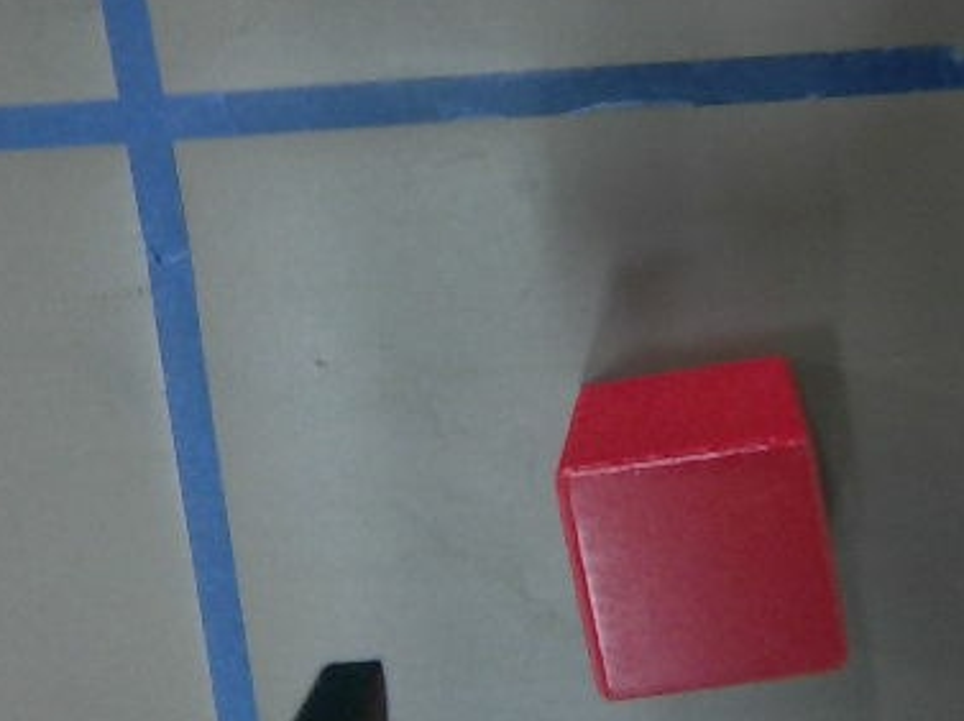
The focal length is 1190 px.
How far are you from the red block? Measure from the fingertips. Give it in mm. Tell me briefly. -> approx 59 millimetres
